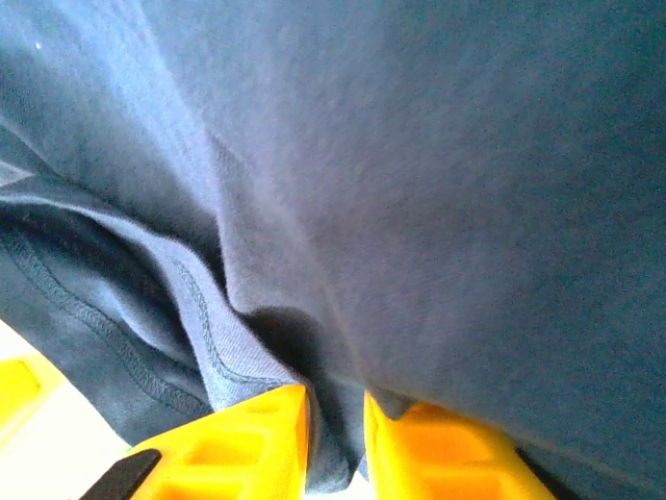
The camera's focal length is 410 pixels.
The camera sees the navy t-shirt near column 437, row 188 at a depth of 5.8 cm.
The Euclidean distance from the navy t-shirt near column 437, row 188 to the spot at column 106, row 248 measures 11.1 cm.
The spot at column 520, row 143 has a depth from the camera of 5.1 cm.
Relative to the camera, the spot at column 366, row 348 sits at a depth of 7.3 cm.
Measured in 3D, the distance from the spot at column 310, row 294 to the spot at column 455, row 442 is 3.8 cm.
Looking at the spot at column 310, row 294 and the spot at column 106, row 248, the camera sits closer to the spot at column 310, row 294.
